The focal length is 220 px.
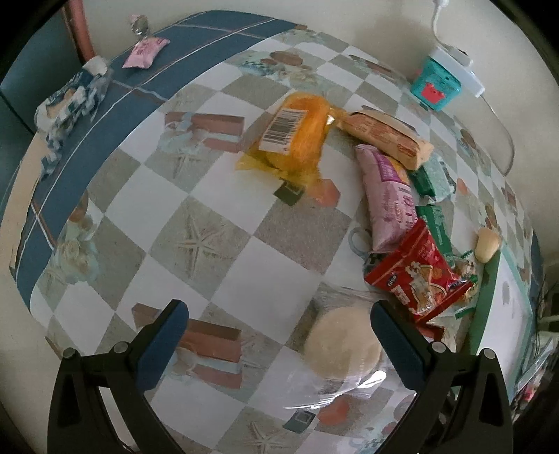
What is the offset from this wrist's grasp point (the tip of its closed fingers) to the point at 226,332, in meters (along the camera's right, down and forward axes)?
(-0.040, 0.035, 0.019)

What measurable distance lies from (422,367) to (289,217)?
147 millimetres

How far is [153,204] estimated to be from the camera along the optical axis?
0.537 feet

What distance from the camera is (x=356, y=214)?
0.19 meters

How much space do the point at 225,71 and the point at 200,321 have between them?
29.6 cm

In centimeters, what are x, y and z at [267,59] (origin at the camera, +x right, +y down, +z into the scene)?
(-1.7, -26.7, 23.3)

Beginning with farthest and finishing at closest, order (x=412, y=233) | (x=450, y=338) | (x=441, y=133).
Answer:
(x=441, y=133)
(x=450, y=338)
(x=412, y=233)

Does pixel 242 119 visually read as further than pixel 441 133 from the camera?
No

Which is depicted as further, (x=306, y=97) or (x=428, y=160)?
(x=428, y=160)

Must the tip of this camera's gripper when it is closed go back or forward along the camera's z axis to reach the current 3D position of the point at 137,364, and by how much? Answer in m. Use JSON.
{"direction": "back", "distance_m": 0.077}

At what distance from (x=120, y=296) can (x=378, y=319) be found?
0.19m

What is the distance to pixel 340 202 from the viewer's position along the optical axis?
19.0cm

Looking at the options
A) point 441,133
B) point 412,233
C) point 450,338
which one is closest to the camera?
point 412,233

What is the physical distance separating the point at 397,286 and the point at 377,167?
104 mm

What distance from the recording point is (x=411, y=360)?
0.06 meters

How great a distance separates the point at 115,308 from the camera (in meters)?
0.14

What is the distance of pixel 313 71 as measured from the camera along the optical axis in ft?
0.78

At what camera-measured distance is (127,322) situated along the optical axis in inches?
5.39

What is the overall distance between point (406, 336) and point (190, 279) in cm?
14.8

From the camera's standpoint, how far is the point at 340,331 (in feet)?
0.46

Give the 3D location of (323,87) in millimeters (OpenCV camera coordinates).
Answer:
(60, -205, 230)

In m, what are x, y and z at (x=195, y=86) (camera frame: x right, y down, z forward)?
(-0.104, -0.191, 0.202)

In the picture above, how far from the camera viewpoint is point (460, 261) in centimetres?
18.2

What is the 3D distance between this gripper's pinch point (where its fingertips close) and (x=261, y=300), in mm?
34

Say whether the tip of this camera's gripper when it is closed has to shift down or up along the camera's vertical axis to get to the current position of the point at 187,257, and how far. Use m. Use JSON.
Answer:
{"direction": "up", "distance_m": 0.021}

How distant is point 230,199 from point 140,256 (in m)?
0.09

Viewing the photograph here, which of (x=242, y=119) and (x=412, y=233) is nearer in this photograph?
(x=412, y=233)
